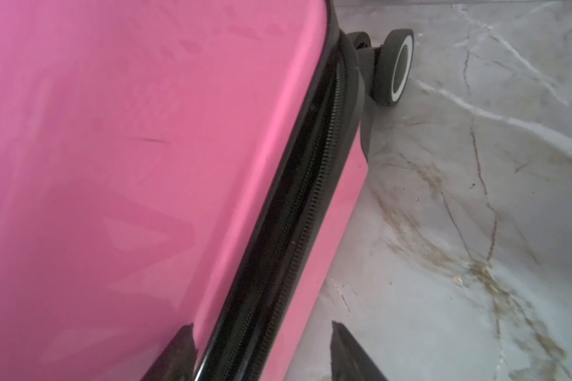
Q1. End effector frame, image vertical: up or down toward the wheel at pixel <393, 61>?
A1. up

Q2. Is the target, the wheel at pixel <393, 61>, left or right of where the fingers are?
A2. right

Q3. Along the gripper's forward direction, how far do the fingertips have left to the wheel at pixel <393, 61>? [centimeters] Roughly is fine.
A3. approximately 14 centimetres

